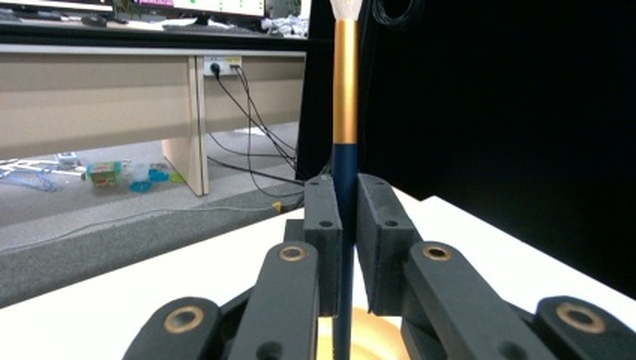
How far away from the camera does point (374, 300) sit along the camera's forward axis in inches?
3.28

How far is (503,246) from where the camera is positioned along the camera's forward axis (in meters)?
0.391

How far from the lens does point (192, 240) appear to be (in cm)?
134.8

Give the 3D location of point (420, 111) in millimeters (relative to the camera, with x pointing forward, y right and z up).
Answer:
(949, 299, 200)

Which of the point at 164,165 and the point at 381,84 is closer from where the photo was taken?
the point at 381,84

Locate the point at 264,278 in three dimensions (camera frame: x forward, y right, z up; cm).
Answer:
(6.2, -1.0, -1.9)

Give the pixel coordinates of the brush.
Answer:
[345,96]

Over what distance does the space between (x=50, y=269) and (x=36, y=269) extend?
4.1cm

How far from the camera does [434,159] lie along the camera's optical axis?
93.7 centimetres

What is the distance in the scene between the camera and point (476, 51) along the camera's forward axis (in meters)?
0.781

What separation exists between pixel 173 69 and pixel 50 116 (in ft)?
1.479

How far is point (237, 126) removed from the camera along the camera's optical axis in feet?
5.216

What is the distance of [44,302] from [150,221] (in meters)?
1.263

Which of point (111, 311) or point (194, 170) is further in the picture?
point (194, 170)

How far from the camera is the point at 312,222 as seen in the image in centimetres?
7.9

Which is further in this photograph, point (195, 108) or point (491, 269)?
point (195, 108)

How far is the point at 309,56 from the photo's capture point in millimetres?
1237

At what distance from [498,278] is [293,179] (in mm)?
1597
